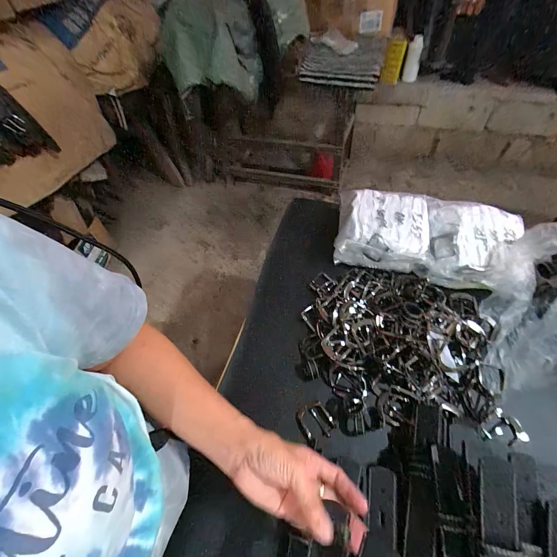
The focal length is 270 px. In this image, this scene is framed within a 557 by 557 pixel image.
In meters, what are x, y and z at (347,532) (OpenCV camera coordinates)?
(0.064, 0.236, 0.255)

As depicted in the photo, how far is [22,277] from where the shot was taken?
0.595ft

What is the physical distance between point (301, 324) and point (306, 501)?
271 mm

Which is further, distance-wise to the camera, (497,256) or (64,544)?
(497,256)

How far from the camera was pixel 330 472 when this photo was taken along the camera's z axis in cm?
32.0

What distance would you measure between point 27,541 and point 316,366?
0.368 metres

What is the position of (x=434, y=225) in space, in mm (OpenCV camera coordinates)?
(303, -104, 535)

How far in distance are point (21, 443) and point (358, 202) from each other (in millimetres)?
572

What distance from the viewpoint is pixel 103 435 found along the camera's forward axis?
20.7 cm

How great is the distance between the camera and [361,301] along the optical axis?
49.5 centimetres

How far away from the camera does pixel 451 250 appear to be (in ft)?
1.641

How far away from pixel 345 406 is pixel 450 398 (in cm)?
15.9

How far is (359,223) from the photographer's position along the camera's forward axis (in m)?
0.529

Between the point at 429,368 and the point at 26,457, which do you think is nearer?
the point at 26,457

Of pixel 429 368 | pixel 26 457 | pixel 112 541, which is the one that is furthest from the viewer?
pixel 429 368

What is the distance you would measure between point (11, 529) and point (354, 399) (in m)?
0.393

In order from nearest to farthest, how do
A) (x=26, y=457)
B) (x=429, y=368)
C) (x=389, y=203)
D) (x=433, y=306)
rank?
(x=26, y=457) < (x=429, y=368) < (x=433, y=306) < (x=389, y=203)

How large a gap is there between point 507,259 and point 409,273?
15.7 cm

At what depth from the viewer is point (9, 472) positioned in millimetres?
154

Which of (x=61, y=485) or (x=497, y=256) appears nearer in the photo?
(x=61, y=485)

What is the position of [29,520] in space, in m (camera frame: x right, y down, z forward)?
(-0.146, 0.142, 0.161)

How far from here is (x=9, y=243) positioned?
17.6 cm

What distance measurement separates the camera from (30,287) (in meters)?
0.186
